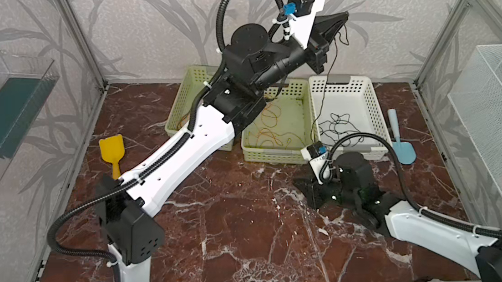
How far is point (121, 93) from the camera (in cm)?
121.1
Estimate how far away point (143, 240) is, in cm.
48.0
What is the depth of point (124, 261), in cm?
49.9
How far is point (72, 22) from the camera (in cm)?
103.8
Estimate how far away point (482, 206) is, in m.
0.97
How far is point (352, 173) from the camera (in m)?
0.68
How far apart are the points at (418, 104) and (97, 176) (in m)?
1.09
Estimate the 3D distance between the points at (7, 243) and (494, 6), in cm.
138.7
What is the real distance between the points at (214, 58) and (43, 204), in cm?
69.4
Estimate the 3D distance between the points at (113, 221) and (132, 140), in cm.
60.3
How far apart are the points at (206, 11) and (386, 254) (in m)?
0.86
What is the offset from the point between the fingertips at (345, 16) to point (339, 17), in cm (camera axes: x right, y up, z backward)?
-1.4, -0.6, 1.4
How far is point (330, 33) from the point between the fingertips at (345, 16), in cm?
3.9
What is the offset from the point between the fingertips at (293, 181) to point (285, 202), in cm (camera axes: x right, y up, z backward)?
-1.3, -7.4, -7.3
